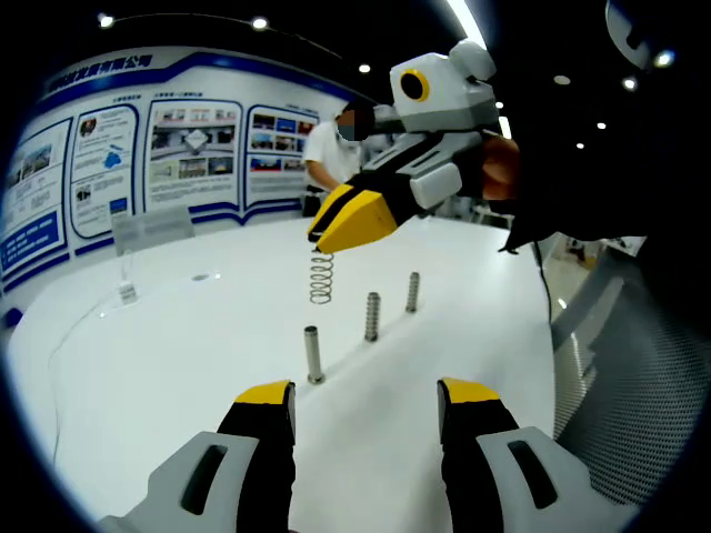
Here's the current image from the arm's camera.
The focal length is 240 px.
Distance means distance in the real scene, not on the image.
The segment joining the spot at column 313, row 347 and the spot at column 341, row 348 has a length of 3.0 inches.
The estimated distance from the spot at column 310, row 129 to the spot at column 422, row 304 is 109.4 inches.
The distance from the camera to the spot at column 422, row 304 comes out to 14.1 inches.
